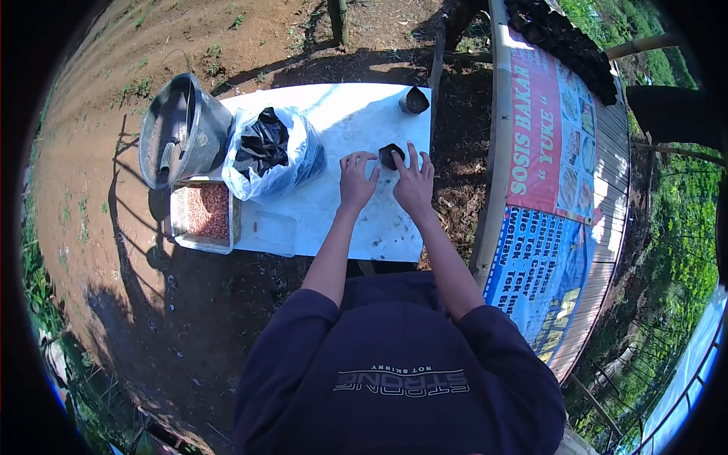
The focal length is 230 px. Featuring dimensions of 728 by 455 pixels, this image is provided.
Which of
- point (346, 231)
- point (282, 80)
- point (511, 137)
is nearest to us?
point (346, 231)

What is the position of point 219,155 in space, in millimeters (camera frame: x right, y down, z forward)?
(-447, -221, 524)

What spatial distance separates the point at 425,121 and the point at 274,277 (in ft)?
4.146

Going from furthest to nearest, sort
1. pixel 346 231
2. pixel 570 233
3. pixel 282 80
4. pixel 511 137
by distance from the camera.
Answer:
pixel 282 80, pixel 570 233, pixel 511 137, pixel 346 231

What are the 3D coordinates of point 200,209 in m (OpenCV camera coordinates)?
(-0.572, -0.075, 0.592)

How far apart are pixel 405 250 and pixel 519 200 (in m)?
0.353

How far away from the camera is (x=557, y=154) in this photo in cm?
53.5

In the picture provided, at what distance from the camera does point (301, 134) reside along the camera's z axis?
0.401 metres

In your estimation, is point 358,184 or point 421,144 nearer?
point 358,184

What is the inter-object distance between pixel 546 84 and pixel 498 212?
48.2 centimetres

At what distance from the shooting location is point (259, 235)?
63.3 cm

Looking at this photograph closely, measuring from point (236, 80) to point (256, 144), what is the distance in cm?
112.1

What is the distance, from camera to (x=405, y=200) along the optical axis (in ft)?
1.575

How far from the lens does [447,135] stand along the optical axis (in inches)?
46.81

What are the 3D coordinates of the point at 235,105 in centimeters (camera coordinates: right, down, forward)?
(-48.7, -43.9, 60.3)

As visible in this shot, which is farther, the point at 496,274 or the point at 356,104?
the point at 496,274

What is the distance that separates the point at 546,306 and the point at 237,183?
0.999 meters

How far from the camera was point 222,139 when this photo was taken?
49.8 cm

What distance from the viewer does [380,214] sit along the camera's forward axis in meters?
0.620

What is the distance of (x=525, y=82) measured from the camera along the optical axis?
1.581 feet

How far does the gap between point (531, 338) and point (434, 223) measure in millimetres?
648

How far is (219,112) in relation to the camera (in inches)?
17.73

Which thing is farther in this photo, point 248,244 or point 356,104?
point 248,244
